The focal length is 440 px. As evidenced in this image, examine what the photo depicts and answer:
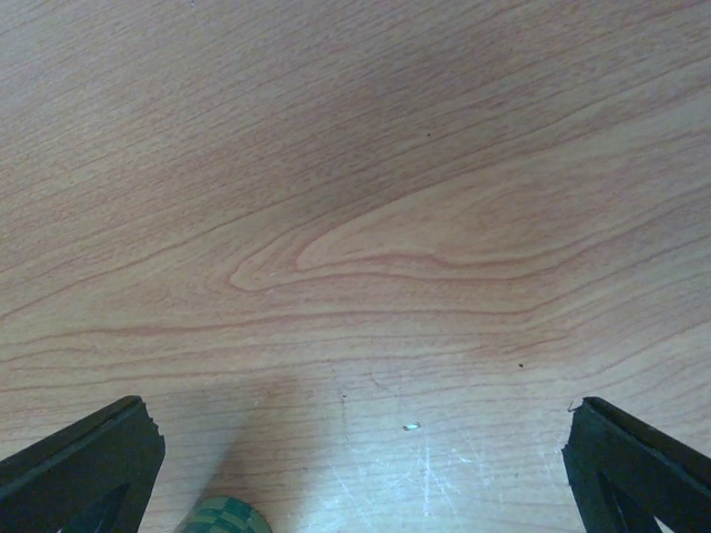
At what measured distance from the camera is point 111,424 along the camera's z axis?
7.6 cm

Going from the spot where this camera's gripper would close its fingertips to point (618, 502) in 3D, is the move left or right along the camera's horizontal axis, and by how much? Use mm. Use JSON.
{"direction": "right", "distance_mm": 47}

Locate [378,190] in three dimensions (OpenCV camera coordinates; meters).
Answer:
(0.007, -0.024, 0.141)

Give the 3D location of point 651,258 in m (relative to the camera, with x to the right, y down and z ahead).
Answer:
(0.086, -0.002, 0.125)

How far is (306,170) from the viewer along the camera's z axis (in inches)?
5.73

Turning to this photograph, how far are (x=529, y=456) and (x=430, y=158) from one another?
0.331 ft

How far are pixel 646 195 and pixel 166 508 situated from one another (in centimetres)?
20.5

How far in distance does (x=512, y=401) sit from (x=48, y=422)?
0.617ft

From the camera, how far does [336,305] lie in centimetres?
14.9

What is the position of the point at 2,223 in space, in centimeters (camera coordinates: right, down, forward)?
(-14.5, -1.7, 17.7)

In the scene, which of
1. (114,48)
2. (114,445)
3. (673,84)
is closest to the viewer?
(114,445)

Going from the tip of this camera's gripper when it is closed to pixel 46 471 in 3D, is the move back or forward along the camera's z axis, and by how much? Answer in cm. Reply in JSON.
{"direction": "back", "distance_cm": 3.4}

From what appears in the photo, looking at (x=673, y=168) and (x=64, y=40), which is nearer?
(x=673, y=168)

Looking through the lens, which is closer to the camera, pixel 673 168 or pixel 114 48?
pixel 673 168

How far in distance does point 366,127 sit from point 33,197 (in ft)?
0.449

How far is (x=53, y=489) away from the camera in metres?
0.063

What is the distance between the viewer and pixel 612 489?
81 millimetres

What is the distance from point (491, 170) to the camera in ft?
0.435

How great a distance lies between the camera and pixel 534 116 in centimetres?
12.8

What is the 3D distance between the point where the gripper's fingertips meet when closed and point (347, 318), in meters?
0.055

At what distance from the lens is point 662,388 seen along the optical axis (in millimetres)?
128

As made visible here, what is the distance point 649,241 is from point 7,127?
0.766 feet

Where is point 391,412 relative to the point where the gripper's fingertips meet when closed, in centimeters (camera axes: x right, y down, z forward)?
(1.1, 1.6, 5.3)

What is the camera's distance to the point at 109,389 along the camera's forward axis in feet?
0.571

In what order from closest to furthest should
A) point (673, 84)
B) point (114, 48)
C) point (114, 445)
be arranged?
point (114, 445) → point (673, 84) → point (114, 48)
